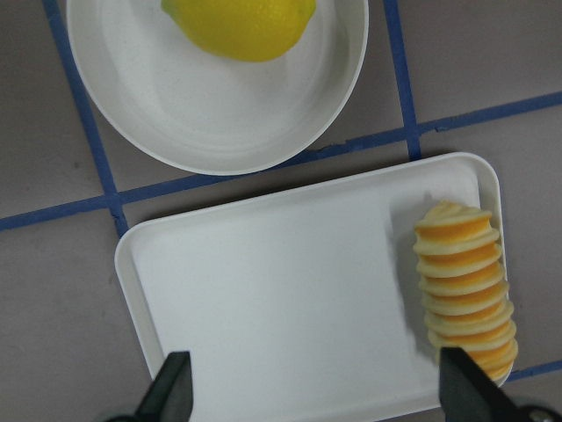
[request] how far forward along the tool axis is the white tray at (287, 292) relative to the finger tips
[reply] ~0.183 m.
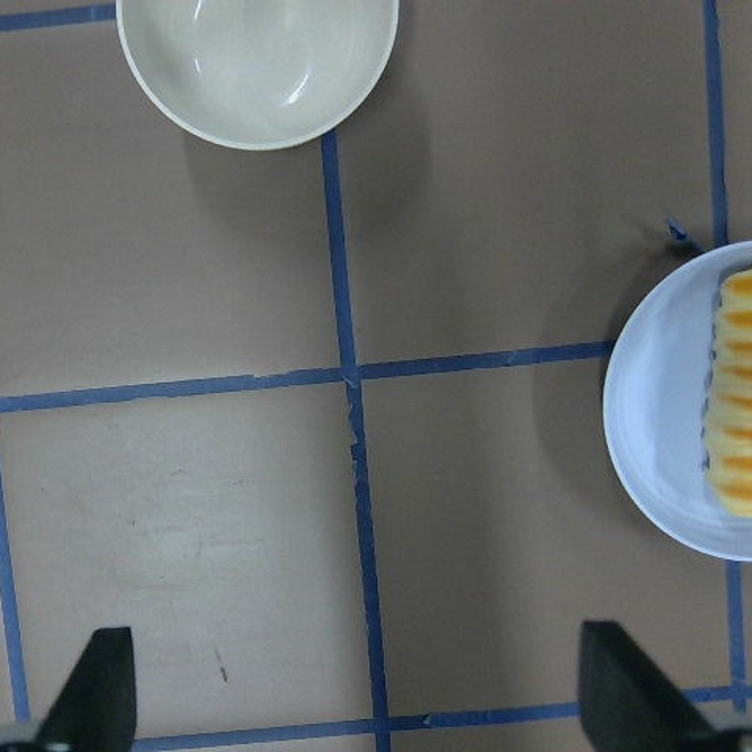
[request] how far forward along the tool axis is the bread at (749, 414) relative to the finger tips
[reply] ~0.276 m.
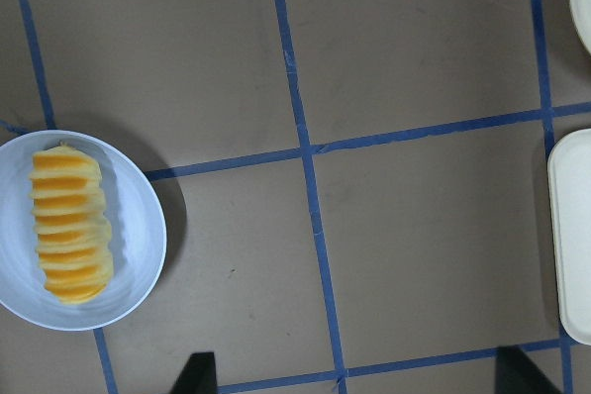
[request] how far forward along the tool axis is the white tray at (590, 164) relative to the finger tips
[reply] ~0.305 m.
